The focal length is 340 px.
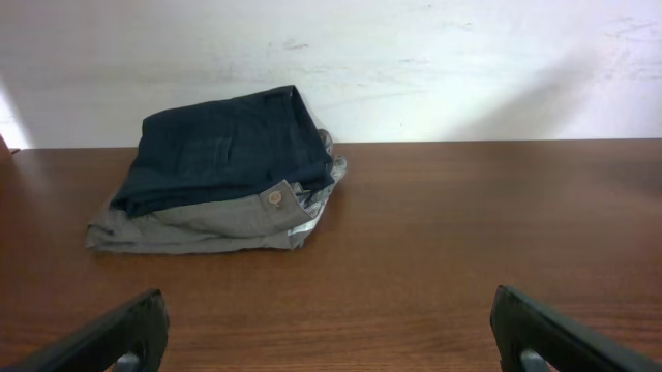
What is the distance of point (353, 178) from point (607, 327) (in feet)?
1.098

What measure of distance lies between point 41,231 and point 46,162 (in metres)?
0.239

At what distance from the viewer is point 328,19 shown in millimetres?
524

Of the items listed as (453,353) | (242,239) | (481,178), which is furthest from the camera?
(481,178)

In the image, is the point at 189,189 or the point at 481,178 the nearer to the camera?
the point at 189,189

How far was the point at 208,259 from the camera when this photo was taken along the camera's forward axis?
0.359 m

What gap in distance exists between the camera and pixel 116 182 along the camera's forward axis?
0.509 m

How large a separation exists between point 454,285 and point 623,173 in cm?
40.1

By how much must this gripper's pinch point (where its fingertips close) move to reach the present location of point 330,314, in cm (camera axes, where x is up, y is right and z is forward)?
(-8.0, -0.1, 20.3)

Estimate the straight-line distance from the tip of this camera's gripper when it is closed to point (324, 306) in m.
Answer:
0.224

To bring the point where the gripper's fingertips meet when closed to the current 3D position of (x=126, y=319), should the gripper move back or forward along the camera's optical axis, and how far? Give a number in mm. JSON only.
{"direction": "back", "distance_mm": 19}

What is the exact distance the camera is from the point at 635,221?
0.410m

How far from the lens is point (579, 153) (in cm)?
58.1

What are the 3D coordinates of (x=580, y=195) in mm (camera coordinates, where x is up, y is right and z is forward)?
(-12, 345, 463)

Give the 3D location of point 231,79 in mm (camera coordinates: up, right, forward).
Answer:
(183, -171, 567)

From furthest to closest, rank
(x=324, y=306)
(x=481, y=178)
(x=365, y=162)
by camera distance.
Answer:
1. (x=365, y=162)
2. (x=481, y=178)
3. (x=324, y=306)

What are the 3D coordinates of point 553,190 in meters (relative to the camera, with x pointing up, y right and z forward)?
(-0.005, 0.315, 0.474)

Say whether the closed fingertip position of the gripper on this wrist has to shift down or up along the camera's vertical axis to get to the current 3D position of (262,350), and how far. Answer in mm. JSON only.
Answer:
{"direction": "down", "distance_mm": 98}

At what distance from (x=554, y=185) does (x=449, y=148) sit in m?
0.177

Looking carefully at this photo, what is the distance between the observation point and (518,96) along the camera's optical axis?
1.941 ft

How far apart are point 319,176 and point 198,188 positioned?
0.457 ft

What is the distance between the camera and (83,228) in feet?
1.343

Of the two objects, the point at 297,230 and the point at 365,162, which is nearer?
the point at 297,230

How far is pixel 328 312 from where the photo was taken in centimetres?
29.9

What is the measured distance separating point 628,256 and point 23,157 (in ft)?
2.972

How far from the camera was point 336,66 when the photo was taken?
560 mm

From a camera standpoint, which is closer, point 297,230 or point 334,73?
point 297,230
